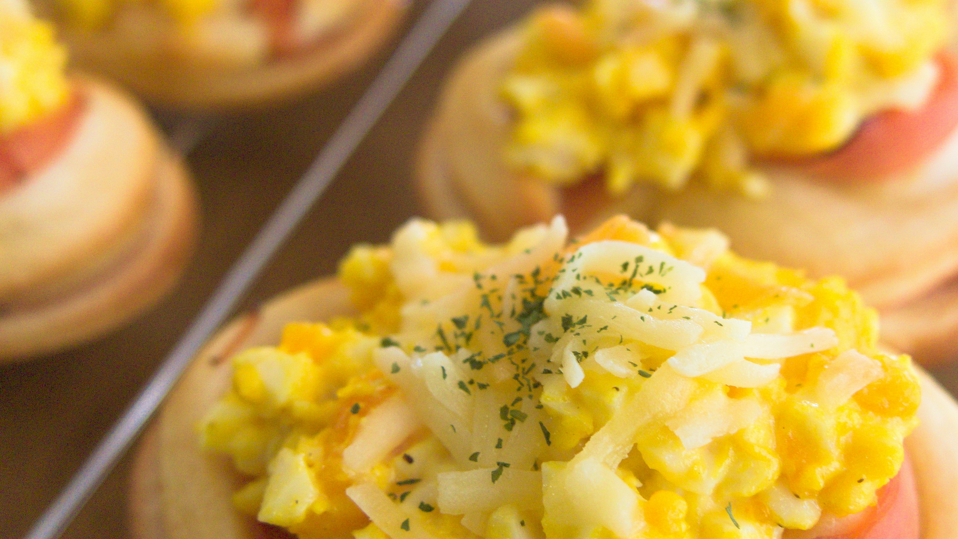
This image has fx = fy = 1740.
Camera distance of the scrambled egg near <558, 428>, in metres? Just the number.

0.179

